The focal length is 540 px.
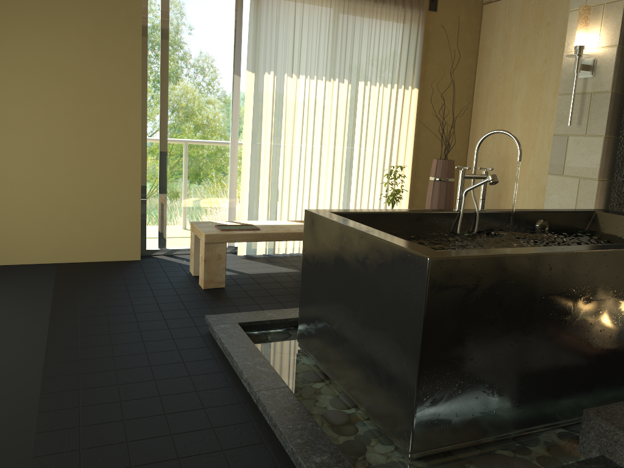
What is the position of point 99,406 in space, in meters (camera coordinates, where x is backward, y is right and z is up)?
(-2.16, -0.85, -0.72)

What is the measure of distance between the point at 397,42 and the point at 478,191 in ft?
5.59

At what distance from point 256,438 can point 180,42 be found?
3536 mm

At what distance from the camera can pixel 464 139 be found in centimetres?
563

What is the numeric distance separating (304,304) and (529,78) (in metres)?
3.41

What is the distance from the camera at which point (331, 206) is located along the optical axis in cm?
510

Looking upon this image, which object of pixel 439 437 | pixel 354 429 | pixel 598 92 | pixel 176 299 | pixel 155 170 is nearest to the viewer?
pixel 439 437

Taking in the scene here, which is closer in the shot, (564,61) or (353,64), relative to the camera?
(564,61)

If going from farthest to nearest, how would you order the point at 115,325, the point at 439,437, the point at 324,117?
the point at 324,117, the point at 115,325, the point at 439,437

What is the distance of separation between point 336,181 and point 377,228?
2.31 meters

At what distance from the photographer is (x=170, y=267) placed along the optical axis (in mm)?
4349

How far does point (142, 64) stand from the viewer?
14.5ft

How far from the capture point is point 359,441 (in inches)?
78.9

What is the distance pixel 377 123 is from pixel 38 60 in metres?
2.90

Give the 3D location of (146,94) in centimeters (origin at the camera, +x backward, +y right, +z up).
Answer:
(-448, -137, 109)

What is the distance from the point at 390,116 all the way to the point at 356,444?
12.3 ft

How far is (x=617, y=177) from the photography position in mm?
3766

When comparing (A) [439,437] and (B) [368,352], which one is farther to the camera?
(B) [368,352]

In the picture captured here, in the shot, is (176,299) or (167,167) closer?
(176,299)

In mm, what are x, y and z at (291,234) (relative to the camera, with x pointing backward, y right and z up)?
(-4005, -151, -63)

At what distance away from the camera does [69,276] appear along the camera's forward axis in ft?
12.9

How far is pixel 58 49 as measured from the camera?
403 cm

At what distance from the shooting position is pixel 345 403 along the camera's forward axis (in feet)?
7.50
